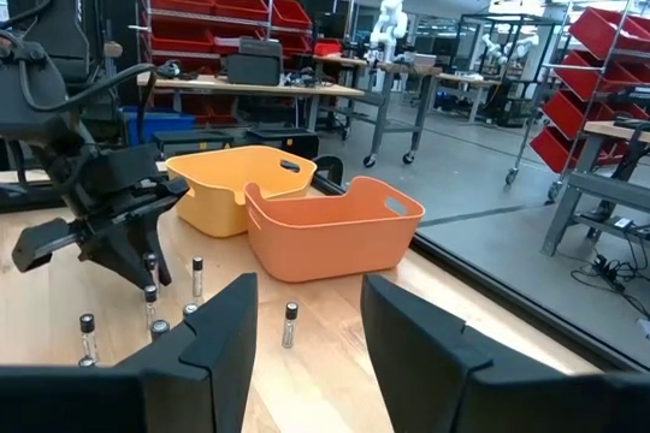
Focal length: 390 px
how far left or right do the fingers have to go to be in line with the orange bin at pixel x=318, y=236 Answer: 3.5cm to the right
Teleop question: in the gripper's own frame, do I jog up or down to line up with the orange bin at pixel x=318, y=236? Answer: down
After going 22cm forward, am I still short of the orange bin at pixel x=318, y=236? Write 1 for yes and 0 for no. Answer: 1
